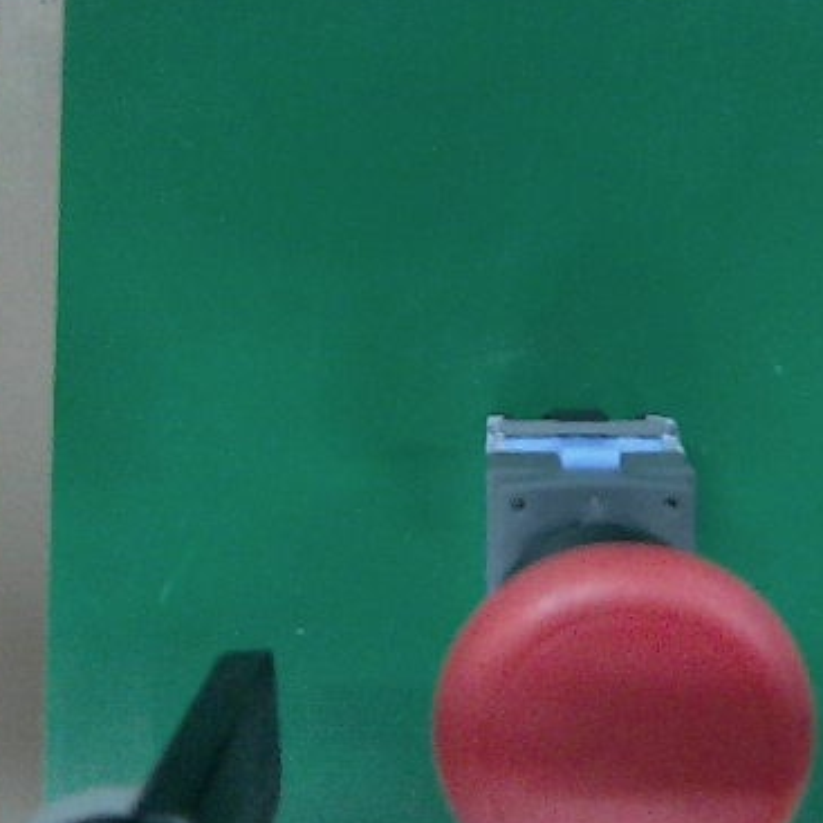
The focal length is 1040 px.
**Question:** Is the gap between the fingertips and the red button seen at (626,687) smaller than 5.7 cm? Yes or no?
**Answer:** Yes

